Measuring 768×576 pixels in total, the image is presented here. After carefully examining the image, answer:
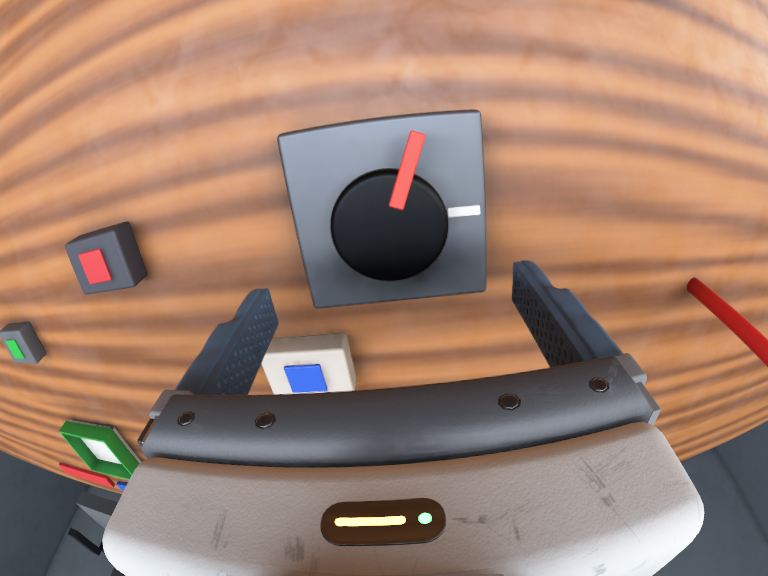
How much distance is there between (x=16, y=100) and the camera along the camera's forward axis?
17.9 centimetres

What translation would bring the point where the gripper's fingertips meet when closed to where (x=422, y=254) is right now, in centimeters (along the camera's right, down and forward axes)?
(1.8, -2.1, 3.9)

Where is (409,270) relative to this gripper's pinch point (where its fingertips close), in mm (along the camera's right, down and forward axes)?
(11, -13, 44)

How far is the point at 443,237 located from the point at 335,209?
0.061 metres

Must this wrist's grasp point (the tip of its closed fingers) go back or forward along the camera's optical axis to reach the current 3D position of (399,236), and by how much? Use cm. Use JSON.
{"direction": "forward", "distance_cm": 3.4}

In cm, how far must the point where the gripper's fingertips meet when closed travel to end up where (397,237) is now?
4.6

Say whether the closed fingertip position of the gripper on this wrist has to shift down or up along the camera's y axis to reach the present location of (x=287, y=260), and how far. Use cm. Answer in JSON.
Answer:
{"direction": "up", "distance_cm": 2.3}

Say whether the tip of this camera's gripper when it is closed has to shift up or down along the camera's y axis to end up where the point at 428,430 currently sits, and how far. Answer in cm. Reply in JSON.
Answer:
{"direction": "down", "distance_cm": 2.4}

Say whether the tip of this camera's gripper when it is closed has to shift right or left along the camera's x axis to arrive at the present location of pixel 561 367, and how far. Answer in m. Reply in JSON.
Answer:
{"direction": "right", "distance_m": 0.036}

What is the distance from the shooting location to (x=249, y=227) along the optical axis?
0.805 ft

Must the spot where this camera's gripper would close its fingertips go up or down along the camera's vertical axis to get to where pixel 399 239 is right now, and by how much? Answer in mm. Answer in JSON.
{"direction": "up", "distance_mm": 29}

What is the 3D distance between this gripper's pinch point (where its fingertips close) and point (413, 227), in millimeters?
49

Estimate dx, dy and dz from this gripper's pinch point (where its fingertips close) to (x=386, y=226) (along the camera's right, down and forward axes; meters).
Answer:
(-0.002, -0.036, 0.032)

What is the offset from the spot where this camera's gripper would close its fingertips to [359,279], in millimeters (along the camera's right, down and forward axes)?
(-19, -8, 74)

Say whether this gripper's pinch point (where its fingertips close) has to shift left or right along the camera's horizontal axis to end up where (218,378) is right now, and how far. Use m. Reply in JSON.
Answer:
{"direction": "left", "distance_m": 0.057}

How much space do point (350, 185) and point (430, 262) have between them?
2.44 inches

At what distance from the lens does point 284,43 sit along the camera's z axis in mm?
186

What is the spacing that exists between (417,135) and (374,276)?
0.083 m

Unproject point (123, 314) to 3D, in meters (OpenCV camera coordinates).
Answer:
(-0.246, 0.025, 0.284)

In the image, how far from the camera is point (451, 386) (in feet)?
0.244
